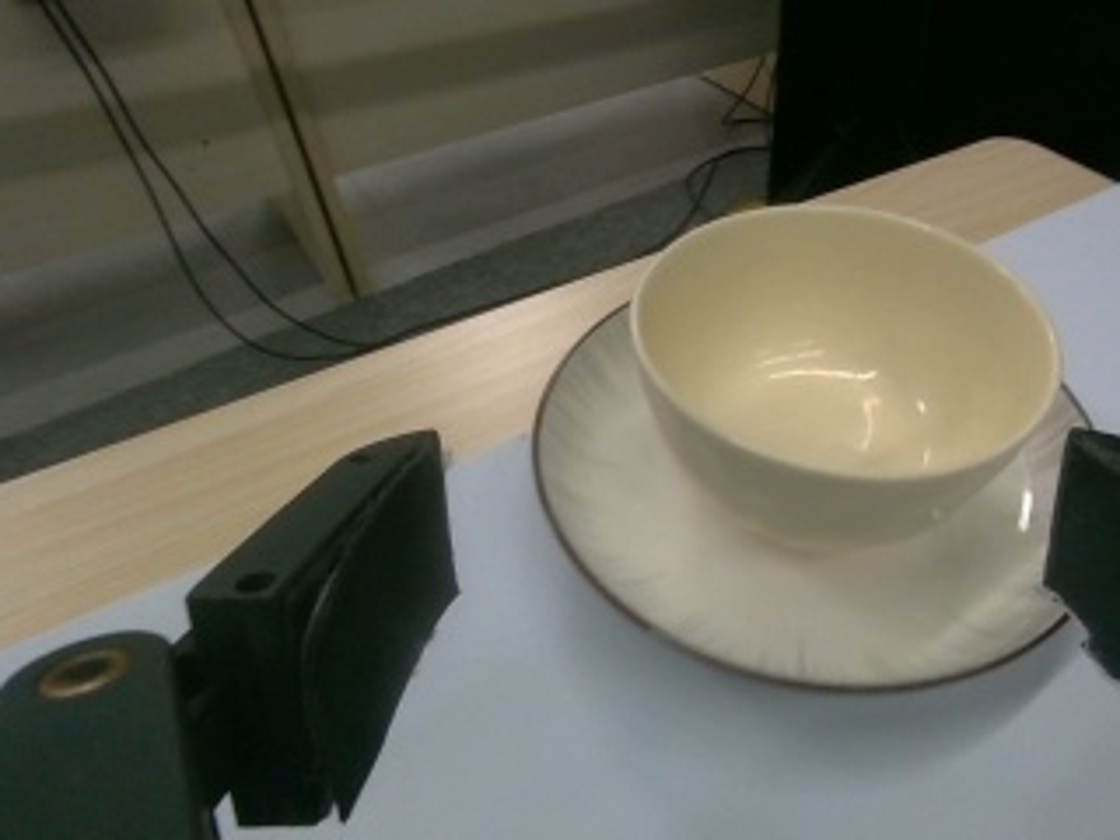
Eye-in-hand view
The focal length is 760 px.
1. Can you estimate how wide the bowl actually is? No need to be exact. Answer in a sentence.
The true width of the bowl is 11 cm.
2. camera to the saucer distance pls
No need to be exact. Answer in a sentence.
Relative to the camera, the saucer sits at a depth of 22 cm.
